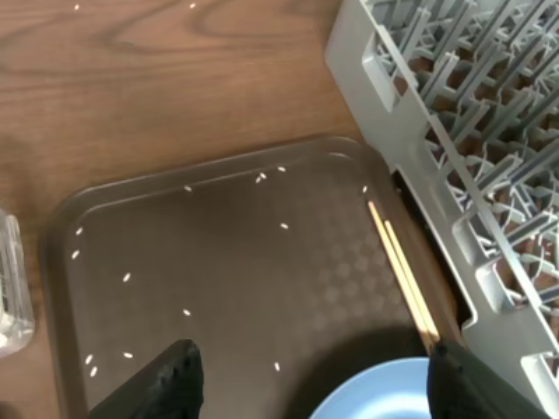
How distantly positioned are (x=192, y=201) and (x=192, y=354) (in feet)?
1.05

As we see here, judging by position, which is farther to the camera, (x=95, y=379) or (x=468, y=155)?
(x=468, y=155)

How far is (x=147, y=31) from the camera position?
1.547 feet

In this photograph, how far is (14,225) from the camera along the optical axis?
1.205 ft

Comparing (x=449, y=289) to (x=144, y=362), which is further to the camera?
(x=449, y=289)

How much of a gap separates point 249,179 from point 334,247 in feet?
0.32

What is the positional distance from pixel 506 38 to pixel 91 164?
46.2 centimetres

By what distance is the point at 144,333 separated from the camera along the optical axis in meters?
0.36

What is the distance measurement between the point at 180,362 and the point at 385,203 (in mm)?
354

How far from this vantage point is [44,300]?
0.36 metres

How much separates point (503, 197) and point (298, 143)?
0.679 ft

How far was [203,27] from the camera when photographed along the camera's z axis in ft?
1.58

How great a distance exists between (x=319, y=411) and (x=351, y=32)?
32.2cm

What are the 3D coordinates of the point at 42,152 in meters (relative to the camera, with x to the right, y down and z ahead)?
(-0.205, -0.049, 0.410)

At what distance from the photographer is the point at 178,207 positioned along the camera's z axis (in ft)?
1.31

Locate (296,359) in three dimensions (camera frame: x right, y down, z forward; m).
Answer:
(0.014, 0.118, 0.359)

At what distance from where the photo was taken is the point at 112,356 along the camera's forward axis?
34.9 centimetres

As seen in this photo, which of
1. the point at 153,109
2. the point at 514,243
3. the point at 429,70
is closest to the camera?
the point at 514,243

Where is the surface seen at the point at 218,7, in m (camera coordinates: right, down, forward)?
(-0.065, -0.219, 0.494)

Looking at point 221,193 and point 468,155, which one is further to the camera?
point 468,155

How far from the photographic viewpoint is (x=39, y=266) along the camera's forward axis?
0.37m

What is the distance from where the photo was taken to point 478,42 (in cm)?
48.5

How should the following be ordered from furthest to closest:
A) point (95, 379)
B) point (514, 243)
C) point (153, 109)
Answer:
1. point (153, 109)
2. point (514, 243)
3. point (95, 379)
